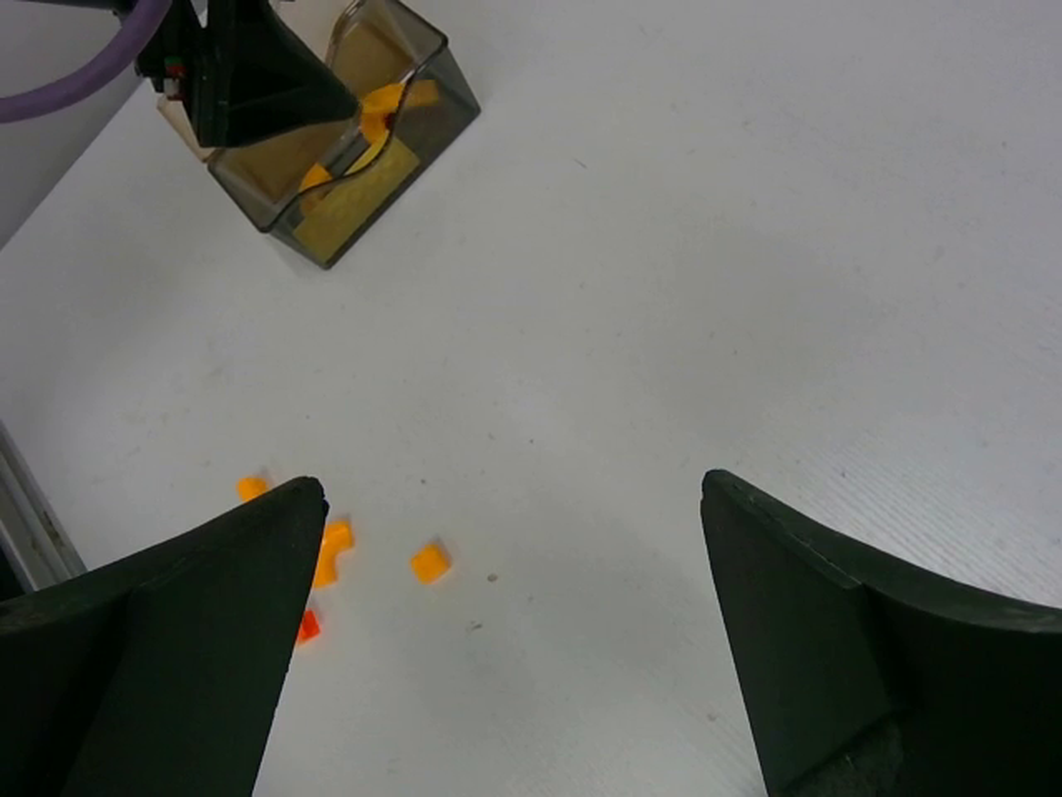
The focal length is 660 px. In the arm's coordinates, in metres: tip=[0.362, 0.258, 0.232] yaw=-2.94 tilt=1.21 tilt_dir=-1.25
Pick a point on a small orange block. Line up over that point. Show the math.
Small orange block: at (428, 565)
Where the gripper would land: (644, 562)
Gap right in the image: about -0.120 m
Gap up in the image: about 0.002 m
Image right, in the arm's axes = (cos(yaw), sin(yaw)) = (cos(-2.94), sin(-2.94)) = (-0.980, -0.200)
Image up, in the arm's axes = (-sin(yaw), cos(yaw)) = (0.200, -0.980)
Move = gap right * image right + gap up * image up = -0.120 * (-0.980, -0.200) + 0.002 * (0.200, -0.980) = (0.118, 0.022) m
Target = tip + move = (0.362, 0.258) + (0.118, 0.022) = (0.480, 0.280) m
Distance to move = sqrt(0.118^2 + 0.022^2) = 0.120 m
Already lined up (within 0.02 m)? 0.120 >= 0.02, so no
